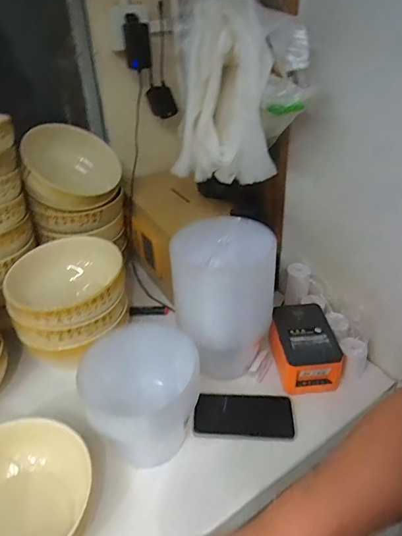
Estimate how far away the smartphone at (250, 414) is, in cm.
65.9
